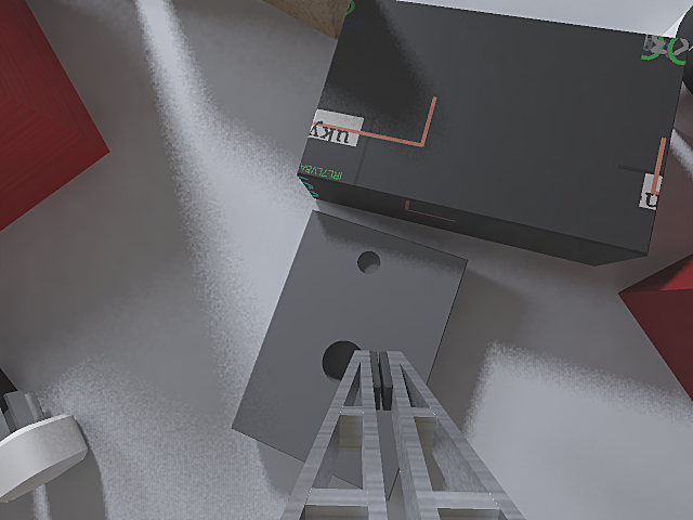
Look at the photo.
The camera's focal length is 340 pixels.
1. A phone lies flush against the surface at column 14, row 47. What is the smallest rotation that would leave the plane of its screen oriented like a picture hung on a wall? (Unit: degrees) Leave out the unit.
0
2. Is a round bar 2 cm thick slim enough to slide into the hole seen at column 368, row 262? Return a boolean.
false
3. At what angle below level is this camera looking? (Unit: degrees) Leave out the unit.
79
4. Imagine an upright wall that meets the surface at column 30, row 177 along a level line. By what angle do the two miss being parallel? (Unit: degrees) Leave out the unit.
0
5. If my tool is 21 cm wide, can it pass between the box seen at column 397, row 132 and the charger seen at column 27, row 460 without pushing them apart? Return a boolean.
false
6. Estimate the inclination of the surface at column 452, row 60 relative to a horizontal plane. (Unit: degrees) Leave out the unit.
0
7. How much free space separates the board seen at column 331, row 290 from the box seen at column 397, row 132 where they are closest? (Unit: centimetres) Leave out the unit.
1
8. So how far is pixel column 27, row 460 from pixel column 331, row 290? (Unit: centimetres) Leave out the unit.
14
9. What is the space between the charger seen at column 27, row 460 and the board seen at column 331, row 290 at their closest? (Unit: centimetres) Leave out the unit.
8
